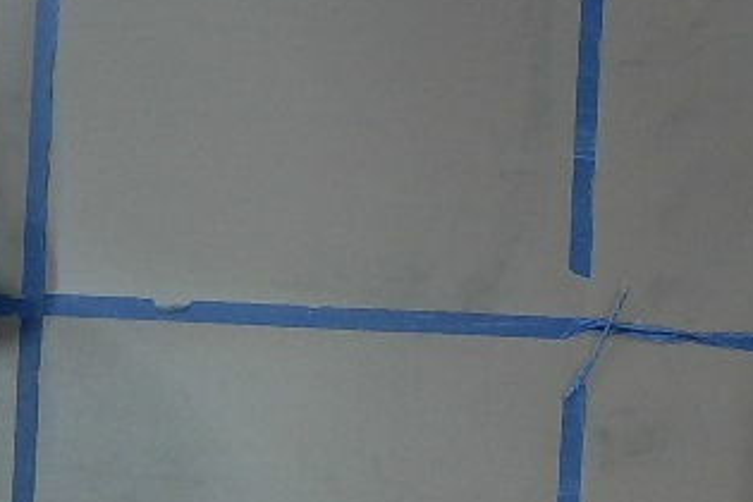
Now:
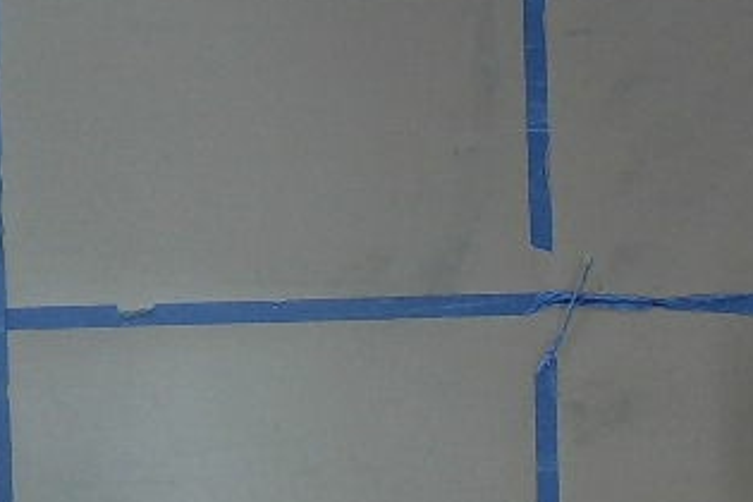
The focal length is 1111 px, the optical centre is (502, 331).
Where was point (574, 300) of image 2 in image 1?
[609, 327]
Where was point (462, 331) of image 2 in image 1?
[495, 350]
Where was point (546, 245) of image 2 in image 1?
[584, 271]
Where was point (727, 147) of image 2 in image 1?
out of view
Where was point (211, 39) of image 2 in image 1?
[269, 43]
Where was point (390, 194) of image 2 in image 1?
[434, 210]
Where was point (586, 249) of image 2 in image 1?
[624, 279]
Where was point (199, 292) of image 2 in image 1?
[237, 293]
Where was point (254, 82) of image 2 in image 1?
[308, 89]
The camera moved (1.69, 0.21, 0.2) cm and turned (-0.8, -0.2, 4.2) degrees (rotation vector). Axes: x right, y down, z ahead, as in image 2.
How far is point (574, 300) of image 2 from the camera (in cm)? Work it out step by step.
In image 1: (609, 327)
Lens distortion: small
Corrected for the turn = (609, 327) rotated by (0.8, 0.2, -4.2) degrees = (612, 304)
Shift in x = 612 - 574 = 38 px
Pixels from centre = 612 - 502 = 110 px
Depth = (focal length * move right - pixels from centre * move ahead) / shift = (1111 * 1.69 - 110 * 0.2) / 38 = (1877.59 - 22) / 38 = 1855.59 / 38 = 48.8 cm
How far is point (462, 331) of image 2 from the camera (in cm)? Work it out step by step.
In image 1: (495, 350)
Lens distortion: small
Corrected for the turn = (495, 350) rotated by (0.8, 0.2, -4.2) degrees = (500, 335)
Shift in x = 500 - 462 = 38 px
Pixels from centre = 500 - 502 = -2 px
Depth = (focal length * move right - pixels from centre * move ahead) / shift = (1111 * 1.69 - (-2) * 0.2) / 38 = (1877.59 - (-0.4)) / 38 = 1877.99 / 38 = 49.4 cm
